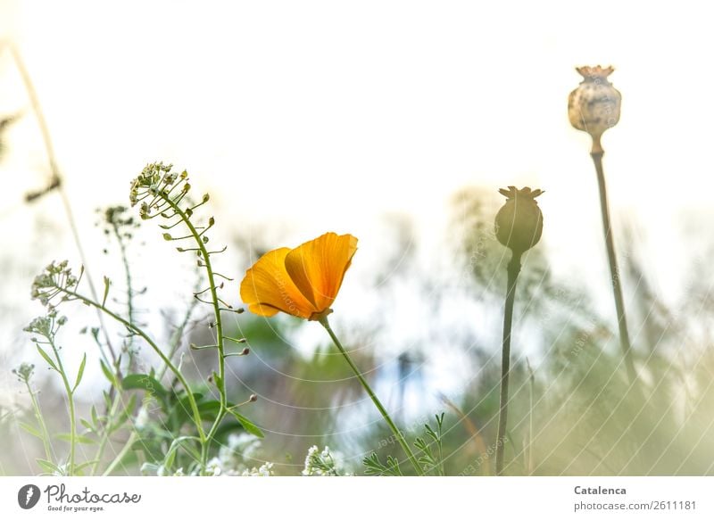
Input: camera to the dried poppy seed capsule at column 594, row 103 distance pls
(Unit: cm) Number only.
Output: 47.4
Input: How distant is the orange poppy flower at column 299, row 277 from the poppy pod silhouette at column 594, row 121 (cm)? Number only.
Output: 14.4
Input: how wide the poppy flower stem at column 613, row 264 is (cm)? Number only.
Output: 0.3
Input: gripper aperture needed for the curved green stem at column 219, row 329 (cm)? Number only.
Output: 0.2
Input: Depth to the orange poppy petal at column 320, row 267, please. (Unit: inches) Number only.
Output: 17.1
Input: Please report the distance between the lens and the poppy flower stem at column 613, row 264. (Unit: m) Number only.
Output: 0.467
